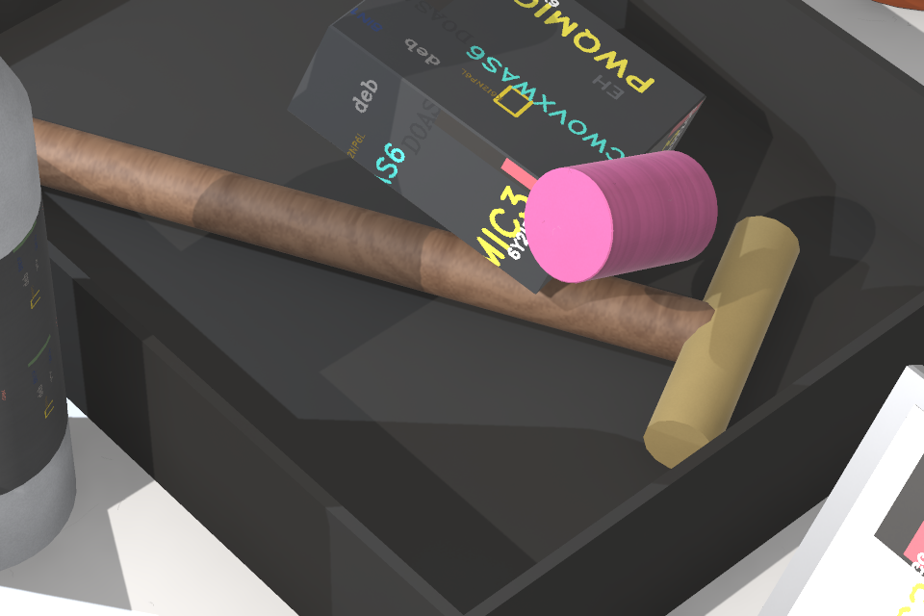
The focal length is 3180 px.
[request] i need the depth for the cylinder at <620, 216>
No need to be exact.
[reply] 110 cm
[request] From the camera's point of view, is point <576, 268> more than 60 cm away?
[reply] yes
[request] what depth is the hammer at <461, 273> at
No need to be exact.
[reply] 119 cm
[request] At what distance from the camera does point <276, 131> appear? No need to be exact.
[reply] 127 cm
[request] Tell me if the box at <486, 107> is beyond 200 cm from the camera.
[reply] no
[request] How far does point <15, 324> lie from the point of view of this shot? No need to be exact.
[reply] 105 cm
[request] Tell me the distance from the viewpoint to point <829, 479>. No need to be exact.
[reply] 114 cm
